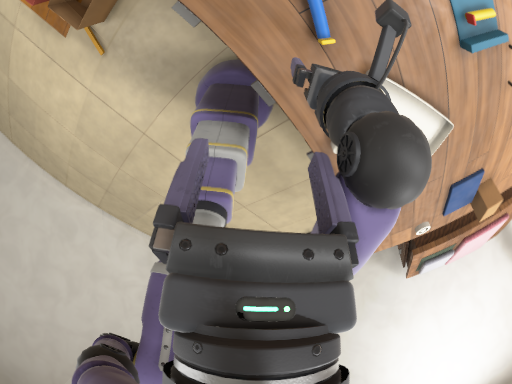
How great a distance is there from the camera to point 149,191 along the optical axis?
6.135 ft

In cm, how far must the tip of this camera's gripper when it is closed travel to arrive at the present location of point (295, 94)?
27.1

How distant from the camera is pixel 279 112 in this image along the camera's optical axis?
1172mm

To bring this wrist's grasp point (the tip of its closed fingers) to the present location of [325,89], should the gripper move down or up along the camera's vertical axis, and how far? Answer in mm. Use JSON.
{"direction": "up", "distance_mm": 58}

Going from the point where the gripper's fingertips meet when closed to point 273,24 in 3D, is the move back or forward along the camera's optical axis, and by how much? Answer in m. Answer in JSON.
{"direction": "forward", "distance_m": 0.105}

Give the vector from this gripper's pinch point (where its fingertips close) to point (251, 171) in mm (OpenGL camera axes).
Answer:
(-40, 143, -1481)

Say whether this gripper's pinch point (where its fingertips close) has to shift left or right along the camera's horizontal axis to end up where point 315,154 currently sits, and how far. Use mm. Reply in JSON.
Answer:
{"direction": "right", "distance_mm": 35}

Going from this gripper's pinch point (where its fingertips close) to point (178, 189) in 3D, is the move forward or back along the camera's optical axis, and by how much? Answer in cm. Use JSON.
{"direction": "back", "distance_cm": 3.7}

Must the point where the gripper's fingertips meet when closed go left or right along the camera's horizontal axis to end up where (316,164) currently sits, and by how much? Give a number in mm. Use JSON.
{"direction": "right", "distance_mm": 35}

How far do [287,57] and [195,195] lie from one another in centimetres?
30.5

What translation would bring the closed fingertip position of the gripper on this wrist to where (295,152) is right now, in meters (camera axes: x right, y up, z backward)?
(0.292, 0.270, -1.303)

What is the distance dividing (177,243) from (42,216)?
3.078 m

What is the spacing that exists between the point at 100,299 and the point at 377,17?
3.140 meters

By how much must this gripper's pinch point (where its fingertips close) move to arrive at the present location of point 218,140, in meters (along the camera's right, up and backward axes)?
(-0.122, 0.138, -0.473)

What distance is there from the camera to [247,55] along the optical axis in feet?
0.915

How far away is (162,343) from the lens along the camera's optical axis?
26.1 cm

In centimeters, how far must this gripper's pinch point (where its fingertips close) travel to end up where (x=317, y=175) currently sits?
3.9

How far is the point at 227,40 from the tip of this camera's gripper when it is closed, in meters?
0.265

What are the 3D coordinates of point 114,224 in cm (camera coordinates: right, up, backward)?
(-210.2, -48.3, -236.9)

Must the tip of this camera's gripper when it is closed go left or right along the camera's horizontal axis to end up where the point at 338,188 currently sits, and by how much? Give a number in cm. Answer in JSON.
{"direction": "right", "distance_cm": 4.3}
